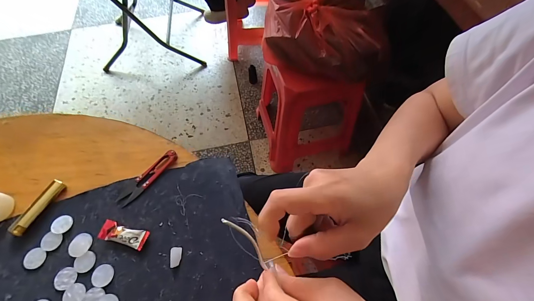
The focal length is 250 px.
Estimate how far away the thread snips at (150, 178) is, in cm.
37.6
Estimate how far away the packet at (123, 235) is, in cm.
33.1
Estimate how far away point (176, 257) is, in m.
0.314
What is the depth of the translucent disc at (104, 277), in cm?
31.3
